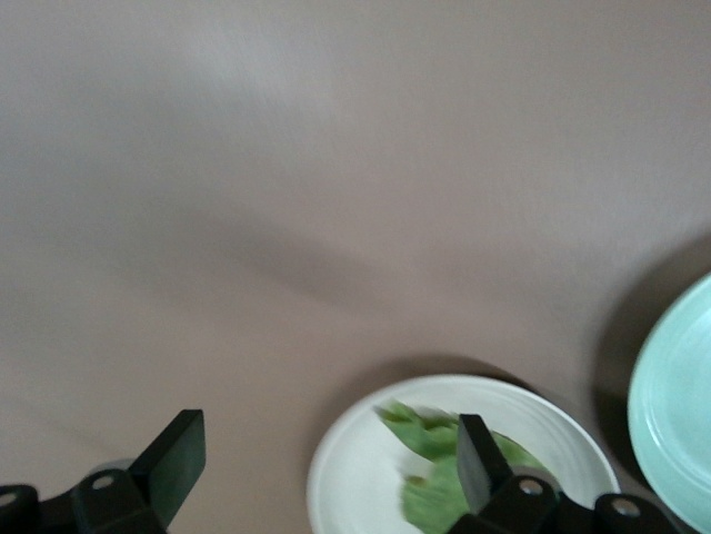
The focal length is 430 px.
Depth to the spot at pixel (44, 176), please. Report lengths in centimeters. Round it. 31 cm
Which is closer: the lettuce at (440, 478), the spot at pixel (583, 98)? the spot at pixel (583, 98)
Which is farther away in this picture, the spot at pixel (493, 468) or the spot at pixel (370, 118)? the spot at pixel (370, 118)
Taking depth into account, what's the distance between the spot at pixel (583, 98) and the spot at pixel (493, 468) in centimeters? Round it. 21 cm
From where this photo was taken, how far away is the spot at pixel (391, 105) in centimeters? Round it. 26 cm
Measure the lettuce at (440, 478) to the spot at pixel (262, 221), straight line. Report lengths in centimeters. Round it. 21 cm
